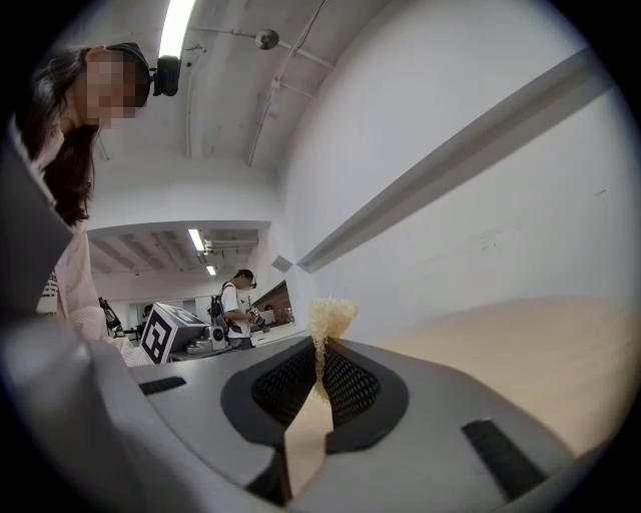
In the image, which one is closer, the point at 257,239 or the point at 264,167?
the point at 264,167

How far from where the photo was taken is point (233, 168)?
5.543 ft

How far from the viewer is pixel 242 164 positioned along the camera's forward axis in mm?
1786

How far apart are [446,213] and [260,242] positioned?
332.3 cm

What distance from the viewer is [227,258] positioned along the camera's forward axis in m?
4.149

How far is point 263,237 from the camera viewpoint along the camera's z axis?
304.5 centimetres

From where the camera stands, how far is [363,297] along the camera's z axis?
1018mm

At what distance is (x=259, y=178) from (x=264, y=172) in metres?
0.162

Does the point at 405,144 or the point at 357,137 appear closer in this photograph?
the point at 405,144

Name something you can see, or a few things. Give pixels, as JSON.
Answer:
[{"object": "sponge", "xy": [331, 314]}]

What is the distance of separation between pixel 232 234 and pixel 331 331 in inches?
157.69

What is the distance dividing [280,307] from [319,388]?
272.3 cm

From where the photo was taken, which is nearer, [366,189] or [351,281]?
[366,189]

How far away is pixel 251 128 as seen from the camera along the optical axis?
1.457m

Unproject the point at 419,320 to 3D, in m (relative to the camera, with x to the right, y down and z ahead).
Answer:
(0.509, 0.321, 0.686)

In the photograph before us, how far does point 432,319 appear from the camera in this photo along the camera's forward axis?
0.630 meters

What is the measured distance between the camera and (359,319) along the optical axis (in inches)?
41.48

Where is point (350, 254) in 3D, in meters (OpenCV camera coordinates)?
(0.206, -0.030, 1.108)
